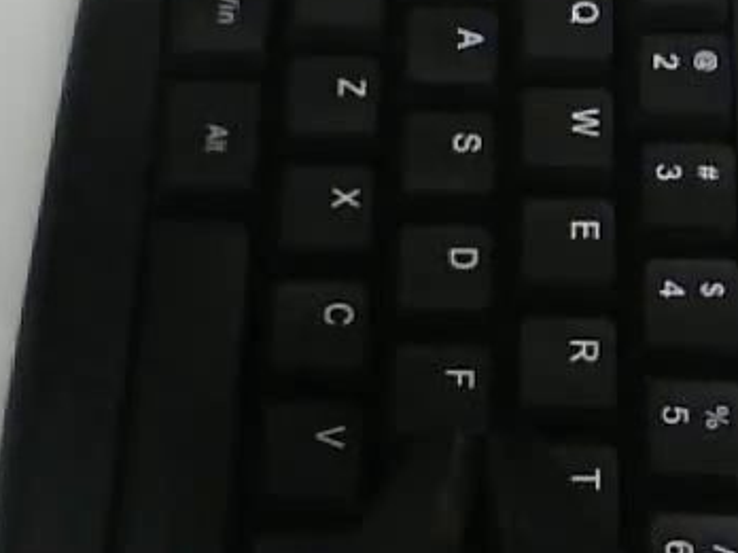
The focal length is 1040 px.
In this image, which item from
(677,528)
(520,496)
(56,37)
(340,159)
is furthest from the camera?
(56,37)

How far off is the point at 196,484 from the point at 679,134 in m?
0.092

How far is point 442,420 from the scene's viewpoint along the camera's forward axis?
0.155m

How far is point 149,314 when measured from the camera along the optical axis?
16.7 centimetres

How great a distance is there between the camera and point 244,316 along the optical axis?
164 millimetres

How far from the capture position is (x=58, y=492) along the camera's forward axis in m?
0.164

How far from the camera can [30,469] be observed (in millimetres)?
167

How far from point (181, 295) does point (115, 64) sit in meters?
0.043

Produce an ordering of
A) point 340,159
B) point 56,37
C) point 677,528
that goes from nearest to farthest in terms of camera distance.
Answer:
point 677,528, point 340,159, point 56,37

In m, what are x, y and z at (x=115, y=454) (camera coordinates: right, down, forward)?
(-0.038, 0.027, 0.164)

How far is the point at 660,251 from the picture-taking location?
0.159 meters

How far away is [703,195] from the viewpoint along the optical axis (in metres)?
0.159

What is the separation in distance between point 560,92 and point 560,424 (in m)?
0.053

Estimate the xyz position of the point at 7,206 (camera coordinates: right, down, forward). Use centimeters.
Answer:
(-6.3, -1.2, 19.0)

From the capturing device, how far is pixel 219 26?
175 mm

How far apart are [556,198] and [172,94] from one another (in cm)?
6.5

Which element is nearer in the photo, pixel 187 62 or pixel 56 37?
pixel 187 62

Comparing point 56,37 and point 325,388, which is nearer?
point 325,388

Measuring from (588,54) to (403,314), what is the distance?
5.2 centimetres

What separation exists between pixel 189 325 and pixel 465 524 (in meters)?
0.080

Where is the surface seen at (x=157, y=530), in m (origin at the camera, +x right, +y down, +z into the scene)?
(-0.031, 0.037, 0.158)

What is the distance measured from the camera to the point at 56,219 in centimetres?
17.6

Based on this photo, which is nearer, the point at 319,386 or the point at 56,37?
the point at 319,386
